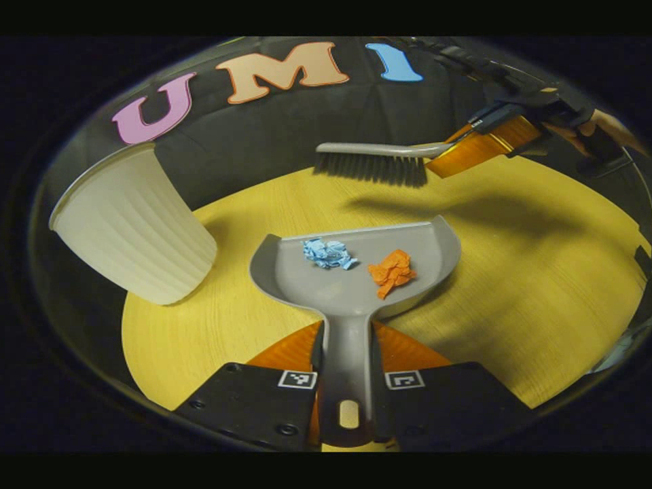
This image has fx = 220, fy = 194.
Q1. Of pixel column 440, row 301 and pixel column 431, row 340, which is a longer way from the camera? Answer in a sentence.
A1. Of the pair pixel column 440, row 301 and pixel column 431, row 340, the one farther out is pixel column 440, row 301.

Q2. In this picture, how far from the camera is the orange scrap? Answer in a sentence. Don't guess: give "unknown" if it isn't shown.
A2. The orange scrap sits 0.172 meters from the camera.

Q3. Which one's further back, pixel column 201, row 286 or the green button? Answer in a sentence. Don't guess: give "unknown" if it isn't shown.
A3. unknown

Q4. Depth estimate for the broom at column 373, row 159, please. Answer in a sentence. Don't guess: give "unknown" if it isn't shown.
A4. The distance from the camera to the broom at column 373, row 159 comes out to 0.205 meters.

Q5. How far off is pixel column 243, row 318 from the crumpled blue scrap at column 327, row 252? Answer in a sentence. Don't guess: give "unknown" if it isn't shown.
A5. As the crow flies, the crumpled blue scrap at column 327, row 252 to pixel column 243, row 318 is 0.112 meters.

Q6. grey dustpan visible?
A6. Yep

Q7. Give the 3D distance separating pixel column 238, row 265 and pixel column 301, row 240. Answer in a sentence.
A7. In the real scene, pixel column 238, row 265 and pixel column 301, row 240 are separated by 0.092 meters, point to point.

